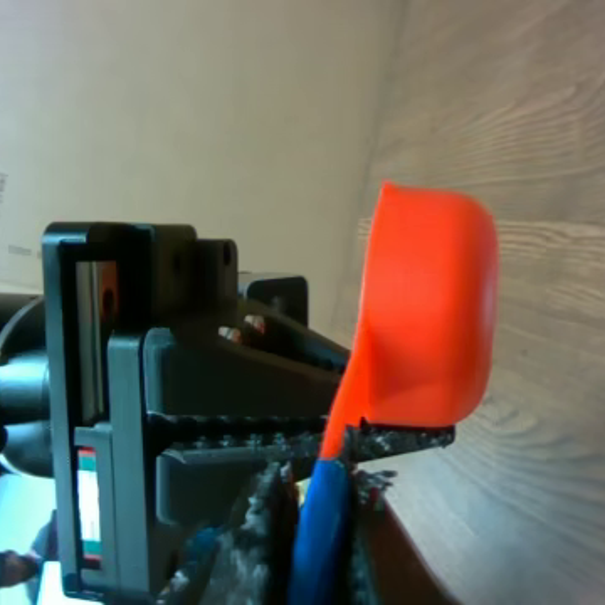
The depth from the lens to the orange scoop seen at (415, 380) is 12.0 cm.
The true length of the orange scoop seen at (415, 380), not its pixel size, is 5.5 cm.
